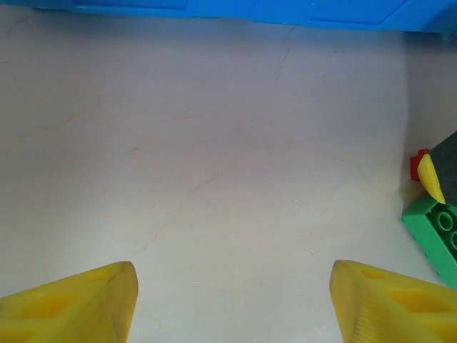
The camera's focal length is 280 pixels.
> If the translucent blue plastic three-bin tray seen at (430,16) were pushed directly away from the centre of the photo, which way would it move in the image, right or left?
Right
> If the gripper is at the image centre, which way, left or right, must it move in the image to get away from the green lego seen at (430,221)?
Left
